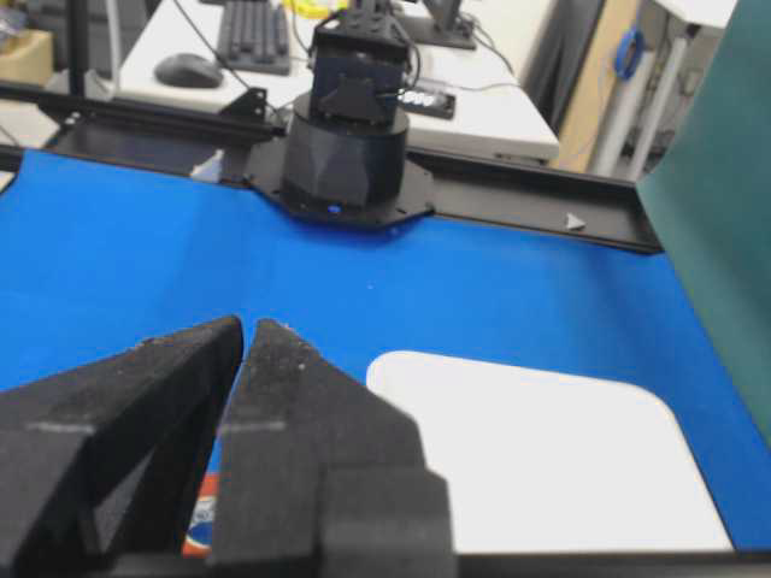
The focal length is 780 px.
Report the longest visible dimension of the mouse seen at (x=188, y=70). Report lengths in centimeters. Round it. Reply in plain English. The length of the mouse seen at (x=188, y=70) is about 9 cm.
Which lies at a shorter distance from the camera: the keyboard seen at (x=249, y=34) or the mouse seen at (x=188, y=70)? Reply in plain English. Looking at the keyboard seen at (x=249, y=34) and the mouse seen at (x=188, y=70), the camera sits closer to the mouse.
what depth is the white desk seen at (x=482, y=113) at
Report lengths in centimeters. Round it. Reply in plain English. The white desk seen at (x=482, y=113) appears at a camera distance of 120 cm.
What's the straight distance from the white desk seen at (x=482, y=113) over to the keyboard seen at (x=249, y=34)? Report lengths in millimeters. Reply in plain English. distance from the white desk seen at (x=482, y=113) to the keyboard seen at (x=249, y=34) is roughly 397 mm
